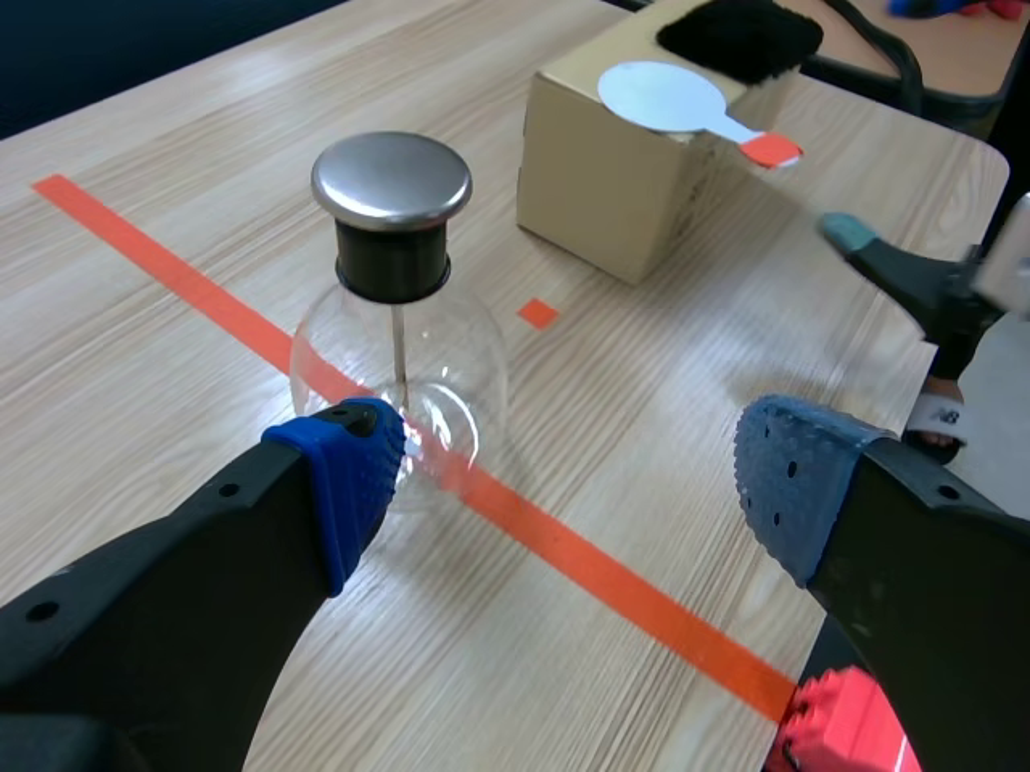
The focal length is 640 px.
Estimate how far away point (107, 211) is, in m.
0.399
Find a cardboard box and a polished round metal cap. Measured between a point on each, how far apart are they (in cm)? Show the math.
Cardboard box: pixel (617, 192), depth ≈ 35.8 cm
Polished round metal cap: pixel (383, 180), depth ≈ 19.2 cm
Offset across the image ≈ 10.9 cm
Depth offset = 35.8 - 19.2 = 16.6 cm
Distance = √(offset across the image² + depth offset²) = √(10.9² + 16.6²) = 19.9 cm
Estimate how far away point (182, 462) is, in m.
0.299
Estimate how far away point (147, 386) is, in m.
0.322
